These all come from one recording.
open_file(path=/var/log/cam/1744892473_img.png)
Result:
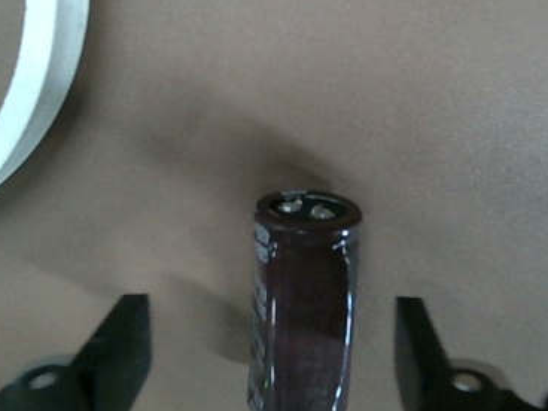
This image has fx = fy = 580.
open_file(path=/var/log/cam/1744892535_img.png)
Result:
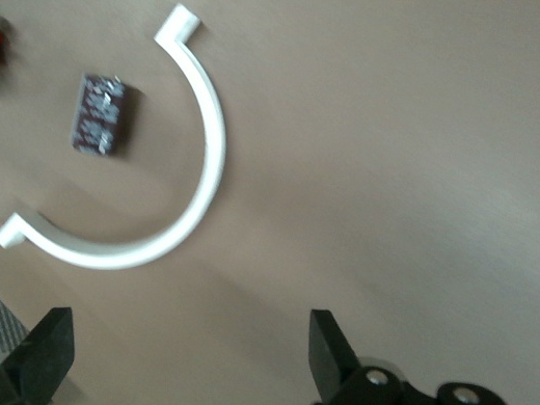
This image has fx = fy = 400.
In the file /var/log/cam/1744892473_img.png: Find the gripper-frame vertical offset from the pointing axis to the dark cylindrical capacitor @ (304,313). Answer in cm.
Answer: I'd say 1.5 cm up.
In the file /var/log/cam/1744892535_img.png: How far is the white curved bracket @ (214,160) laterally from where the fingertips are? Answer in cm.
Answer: Estimate: 0.9 cm right.
